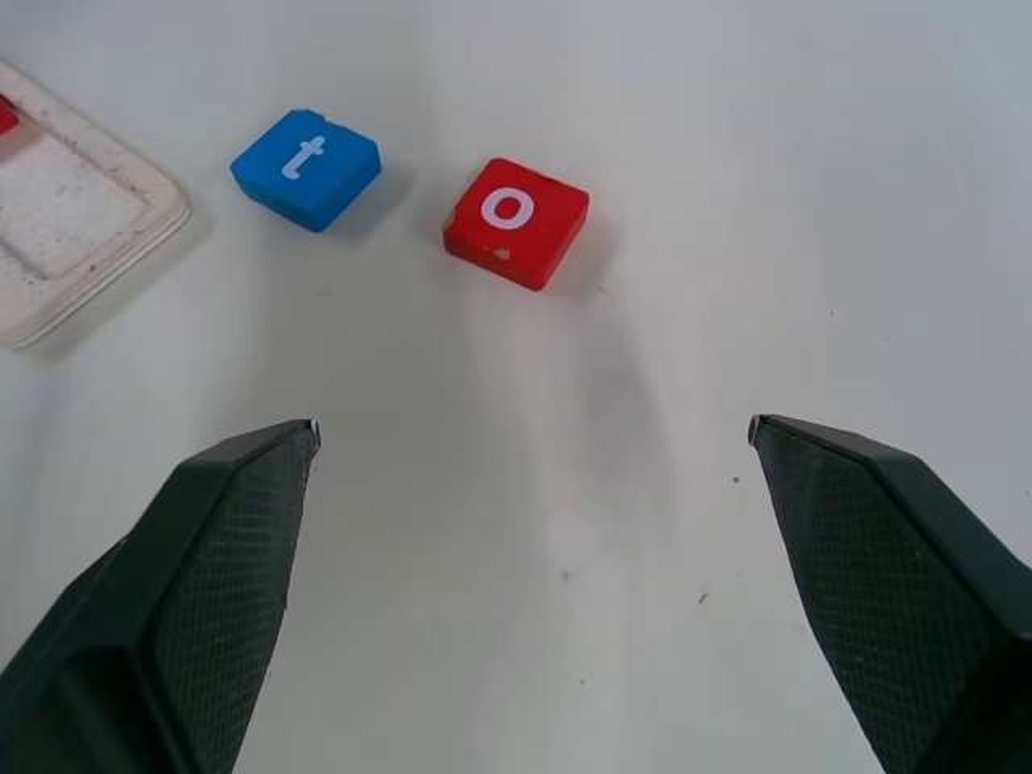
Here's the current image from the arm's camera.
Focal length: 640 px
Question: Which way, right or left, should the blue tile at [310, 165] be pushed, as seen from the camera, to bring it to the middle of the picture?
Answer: right

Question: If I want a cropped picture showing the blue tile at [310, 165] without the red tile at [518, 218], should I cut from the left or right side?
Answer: right

